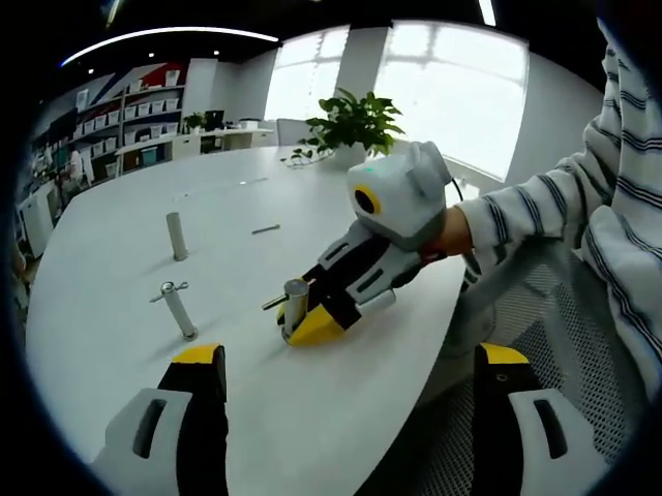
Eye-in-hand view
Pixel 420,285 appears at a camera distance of 31cm.
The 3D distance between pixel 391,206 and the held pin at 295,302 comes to 10cm.
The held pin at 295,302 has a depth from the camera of 16cm.
